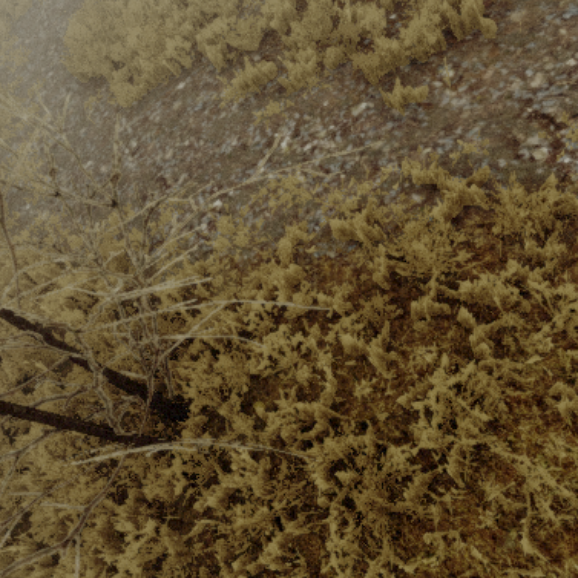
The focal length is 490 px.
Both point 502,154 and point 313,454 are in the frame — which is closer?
point 313,454

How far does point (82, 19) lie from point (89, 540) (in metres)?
10.1

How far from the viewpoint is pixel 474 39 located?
623 centimetres

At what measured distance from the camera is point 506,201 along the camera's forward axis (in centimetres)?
460

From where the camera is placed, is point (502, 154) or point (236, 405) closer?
point (236, 405)

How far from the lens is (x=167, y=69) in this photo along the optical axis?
869 cm

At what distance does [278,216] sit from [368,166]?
123 centimetres

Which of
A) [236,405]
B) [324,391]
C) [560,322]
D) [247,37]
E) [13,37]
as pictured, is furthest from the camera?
[13,37]

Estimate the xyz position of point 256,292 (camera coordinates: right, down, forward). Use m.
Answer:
(-0.40, 0.04, 5.60)

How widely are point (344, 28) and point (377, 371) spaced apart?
4.59 metres

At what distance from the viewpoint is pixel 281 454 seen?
190 inches

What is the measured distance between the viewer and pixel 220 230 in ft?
21.0

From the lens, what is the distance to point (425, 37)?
6241 millimetres

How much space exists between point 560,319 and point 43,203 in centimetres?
824

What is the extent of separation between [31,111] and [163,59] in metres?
3.92

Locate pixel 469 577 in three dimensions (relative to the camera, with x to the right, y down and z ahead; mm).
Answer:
(1345, 2193, 3870)

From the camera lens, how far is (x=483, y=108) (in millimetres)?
5739

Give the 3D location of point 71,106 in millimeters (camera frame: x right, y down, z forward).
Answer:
(-4549, -3785, 9788)

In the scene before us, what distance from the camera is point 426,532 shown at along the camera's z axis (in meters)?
3.91

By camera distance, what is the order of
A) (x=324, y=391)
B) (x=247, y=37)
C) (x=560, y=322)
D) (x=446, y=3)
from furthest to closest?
(x=247, y=37), (x=446, y=3), (x=324, y=391), (x=560, y=322)

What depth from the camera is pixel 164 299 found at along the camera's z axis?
5.73 meters

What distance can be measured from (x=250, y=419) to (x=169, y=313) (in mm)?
1560
